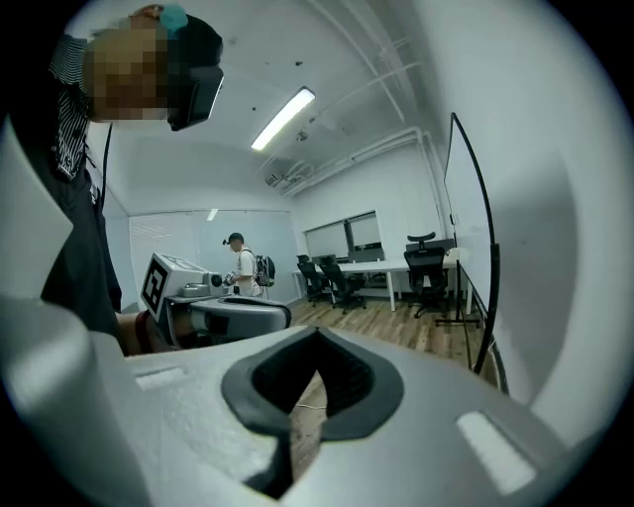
Along the viewing direction, how far away is the spot at <338, 285> in metres? Answer: 2.34 m.
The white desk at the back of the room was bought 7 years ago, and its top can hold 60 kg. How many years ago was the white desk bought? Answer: The white desk was bought 7 years ago.
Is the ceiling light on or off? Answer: Switched on
I'd like the distance from the camera to the backpack at <264, 270>. Measure in metres. Answer: 2.27 m.
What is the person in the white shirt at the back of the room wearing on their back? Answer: Backpack
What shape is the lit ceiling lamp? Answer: The lit ceiling lamp is a long, narrow rectangle.
